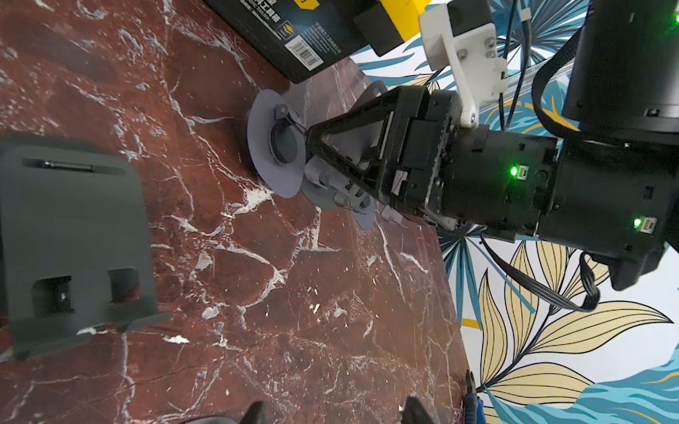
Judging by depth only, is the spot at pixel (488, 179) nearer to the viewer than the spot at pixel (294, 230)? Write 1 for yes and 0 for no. 1
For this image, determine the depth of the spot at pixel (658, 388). In camera coordinates, the spot at pixel (658, 388) has a depth of 22.9 in.
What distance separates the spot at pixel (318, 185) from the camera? In camera coordinates, the spot at pixel (318, 185) has a depth of 14.7 in.
